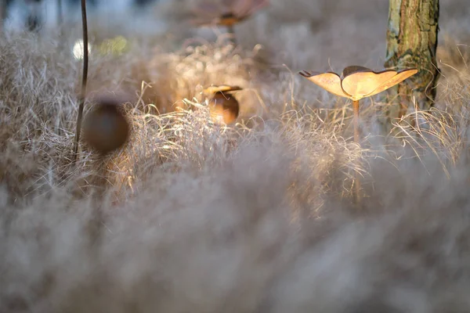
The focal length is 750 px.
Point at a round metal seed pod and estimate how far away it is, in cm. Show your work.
Location: (106, 127)
Edges: (103, 153), (110, 100)
Apparent size = √((110 - 103)² + (153 - 100)²) = 53 px
Physical size ≈ 10.6 cm
Distance from the camera = focal length · physical size / apparent size = 750 · 10.6 / 53 = 150.0 cm
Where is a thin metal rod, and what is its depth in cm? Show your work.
Location: (358, 142)
Edges: (356, 100), (357, 201)
Apparent size = √((357 - 356)² + (201 - 100)²) = 101 px
Physical size ≈ 20.5 cm
Distance from the camera = focal length · physical size / apparent size = 750 · 20.5 / 101 = 152.2 cm
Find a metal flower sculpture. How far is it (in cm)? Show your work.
Location: (357, 84)
Edges: (304, 77), (417, 72)
Apparent size = √((417 - 304)² + (77 - 72)²) = 113 px
Physical size ≈ 22.4 cm
Distance from the camera = focal length · physical size / apparent size = 750 · 22.4 / 113 = 148.7 cm
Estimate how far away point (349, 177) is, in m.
1.554
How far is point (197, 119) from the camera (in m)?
1.733
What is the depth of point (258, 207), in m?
1.310
